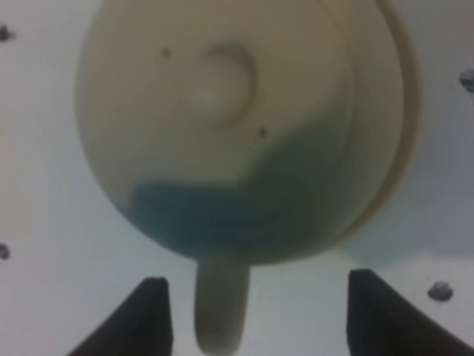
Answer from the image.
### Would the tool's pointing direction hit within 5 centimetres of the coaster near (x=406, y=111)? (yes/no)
No.

